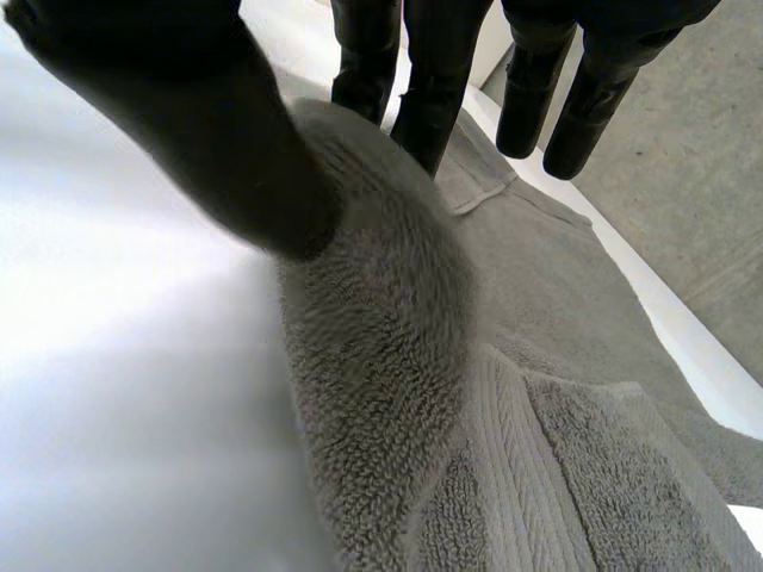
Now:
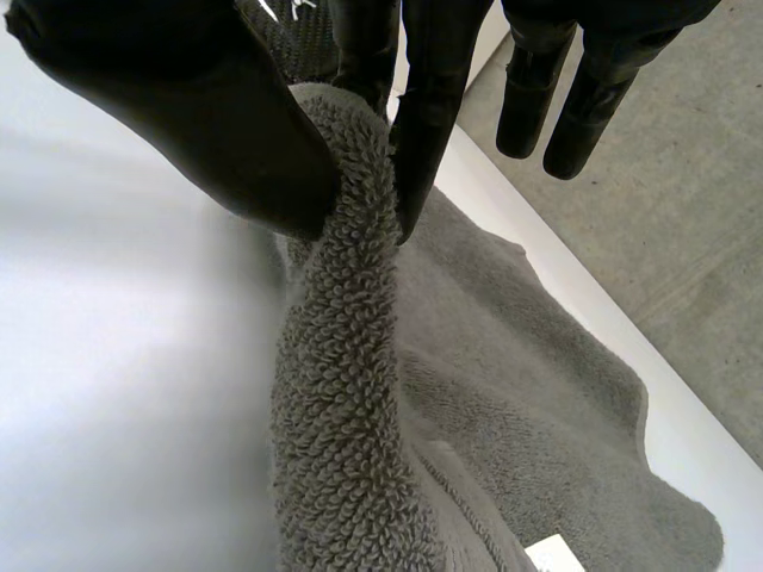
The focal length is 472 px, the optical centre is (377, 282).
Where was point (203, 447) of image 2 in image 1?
[240, 402]
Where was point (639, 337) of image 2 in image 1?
[689, 316]
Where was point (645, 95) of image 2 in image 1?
[699, 56]
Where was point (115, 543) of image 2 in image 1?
[141, 506]
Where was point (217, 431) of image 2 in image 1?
[256, 386]
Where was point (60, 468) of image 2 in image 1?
[78, 418]
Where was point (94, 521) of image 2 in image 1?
[118, 479]
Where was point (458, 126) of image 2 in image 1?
[490, 99]
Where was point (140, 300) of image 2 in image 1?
[167, 242]
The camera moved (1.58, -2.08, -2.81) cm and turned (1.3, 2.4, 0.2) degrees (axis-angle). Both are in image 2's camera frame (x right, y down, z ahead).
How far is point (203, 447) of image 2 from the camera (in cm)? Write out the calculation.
Match in image 1: (240, 402)
Lens distortion: small
Without the rotation = (240, 402) rotated by (-1.3, -2.4, -0.2) degrees = (218, 416)
Shift in y = 416 − 447 = -31 px
Pixels from centre = 416 − 282 = 134 px
Depth = (focal length × move down − pixels from centre × move ahead) ÷ shift = (472 × (-2.08) − 134 × (-2.81)) ÷ (-31) = (-981.76 − (-376.54)) ÷ (-31) = -605.22 ÷ (-31) = 19.5 cm
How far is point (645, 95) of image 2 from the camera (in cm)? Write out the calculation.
Match in image 1: (699, 56)
Lens distortion: small
Without the rotation = (699, 56) rotated by (-1.3, -2.4, -0.2) degrees = (667, 74)
Shift in x = 667 − 645 = 22 px
Pixels from centre = 667 − 377 = 290 px
Depth = (focal length × move right − pixels from centre × move ahead) ÷ shift = (472 × 1.58 − 290 × (-2.81)) ÷ 22 = (745.76 − (-814.9)) ÷ 22 = 1560.66 ÷ 22 = 70.9 cm
